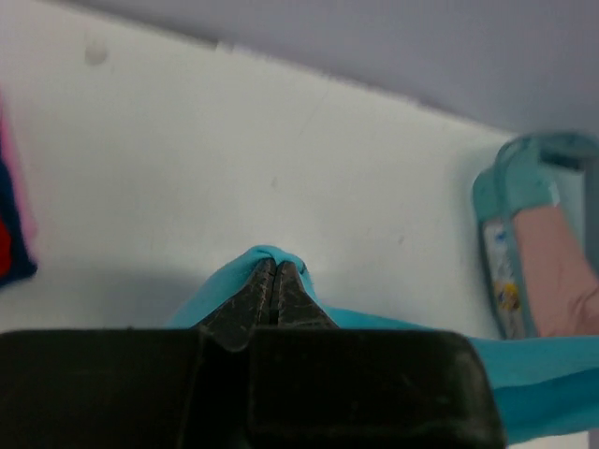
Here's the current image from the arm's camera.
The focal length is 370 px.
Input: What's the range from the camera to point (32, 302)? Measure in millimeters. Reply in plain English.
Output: From the lens, point (32, 302) is about 391 mm away.
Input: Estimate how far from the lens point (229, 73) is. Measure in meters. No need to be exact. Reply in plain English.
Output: Looking through the camera, point (229, 73) is about 0.49 m away.
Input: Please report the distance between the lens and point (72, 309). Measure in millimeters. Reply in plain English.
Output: Point (72, 309) is at a depth of 402 mm.
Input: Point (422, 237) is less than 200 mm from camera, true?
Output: no
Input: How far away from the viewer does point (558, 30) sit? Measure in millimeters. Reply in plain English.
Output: In this image, the depth of point (558, 30) is roughly 407 mm.
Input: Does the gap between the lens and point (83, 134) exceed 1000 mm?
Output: no
